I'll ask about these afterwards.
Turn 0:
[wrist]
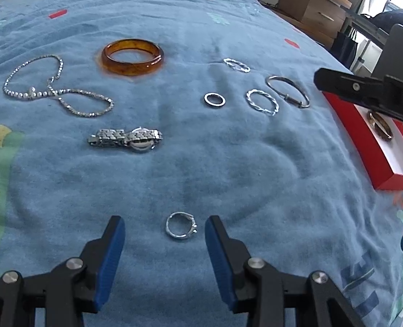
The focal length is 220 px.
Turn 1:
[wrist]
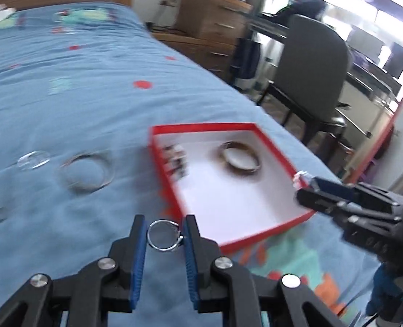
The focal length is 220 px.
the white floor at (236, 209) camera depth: 30.6 cm.
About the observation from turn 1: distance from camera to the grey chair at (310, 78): 93.9 cm.
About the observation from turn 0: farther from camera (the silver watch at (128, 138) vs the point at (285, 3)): The point at (285, 3).
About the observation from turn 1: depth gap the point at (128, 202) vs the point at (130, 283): 18.6 cm.
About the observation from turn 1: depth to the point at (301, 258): 26.3 cm.
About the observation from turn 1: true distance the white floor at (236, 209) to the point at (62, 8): 142.1 cm.
